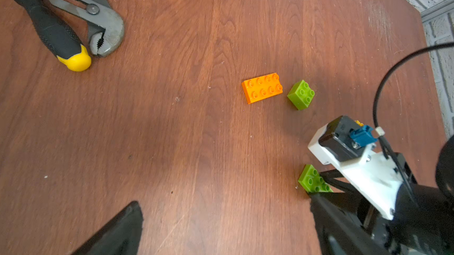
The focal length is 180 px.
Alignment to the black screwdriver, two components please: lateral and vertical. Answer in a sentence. Getting the TCP in line with the black screwdriver takes 15.7 centimetres to the left and 6.7 centimetres up.
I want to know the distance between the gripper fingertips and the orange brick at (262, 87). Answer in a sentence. The separation between the fingertips and the orange brick at (262, 87) measures 19.8 centimetres.
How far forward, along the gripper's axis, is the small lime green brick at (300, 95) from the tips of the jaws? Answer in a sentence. The fingertips would draw level with the small lime green brick at (300, 95) after a forward move of 19.9 centimetres.
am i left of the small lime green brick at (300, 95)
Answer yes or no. Yes.
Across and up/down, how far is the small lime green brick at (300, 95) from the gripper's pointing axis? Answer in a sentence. Move the gripper 11.5 centimetres to the right and 2.8 centimetres down.
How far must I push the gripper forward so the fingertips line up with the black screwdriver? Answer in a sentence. Ignoring sideways offset, the black screwdriver is ahead of the fingertips along the tool axis by 10.9 centimetres.
